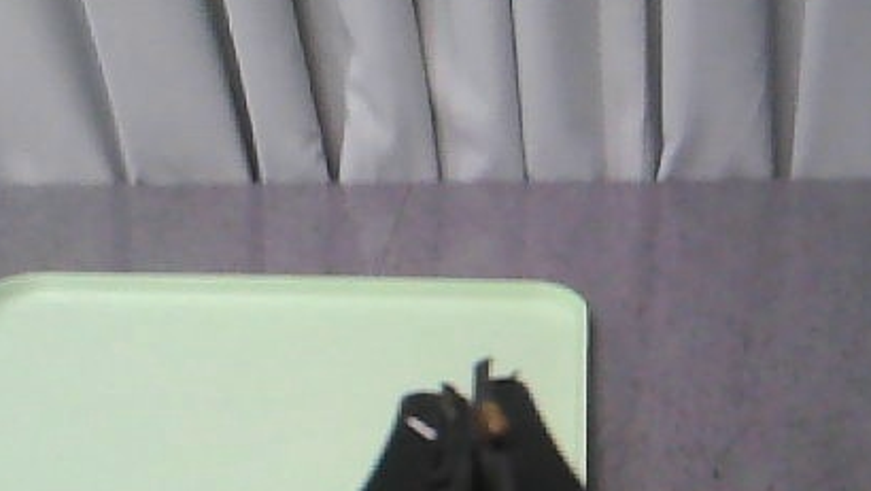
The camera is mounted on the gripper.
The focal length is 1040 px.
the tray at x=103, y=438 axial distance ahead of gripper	13.4 in
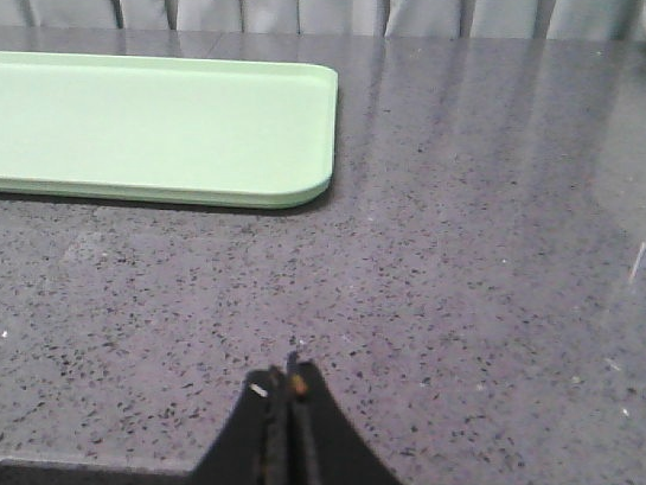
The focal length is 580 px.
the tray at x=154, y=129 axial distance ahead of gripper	12.4 in
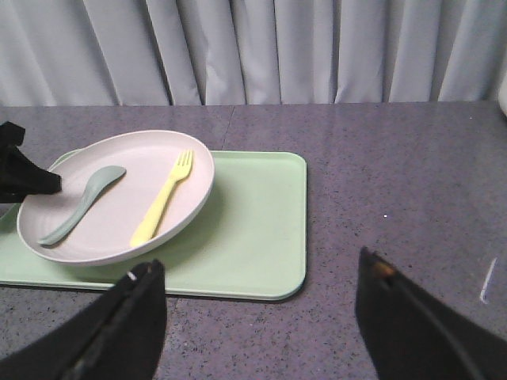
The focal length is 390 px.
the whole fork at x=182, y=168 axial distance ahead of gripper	15.9 in
